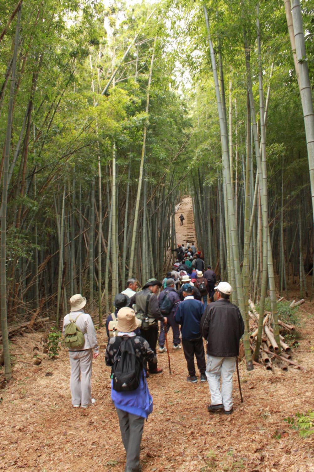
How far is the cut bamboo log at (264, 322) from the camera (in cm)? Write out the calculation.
Opposite edges: (268, 315), (250, 338)
True span ≈ 38.8 cm
Span in pixels = √((268 - 250)² + (338 - 315)²) = 29 px
Focal length ≈ 350 px
Depth = focal length × true span / span in pixels = 350 × 38.8 / 29 = 468.3 cm
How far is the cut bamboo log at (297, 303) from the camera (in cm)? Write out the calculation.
Opposite edges: (289, 306), (304, 300)
True span ≈ 32.2 cm
Span in pixels = √((304 - 289)² + (306 - 300)²) = 16 px
Depth = focal length × true span / span in pixels = 350 × 32.2 / 16 = 704.4 cm
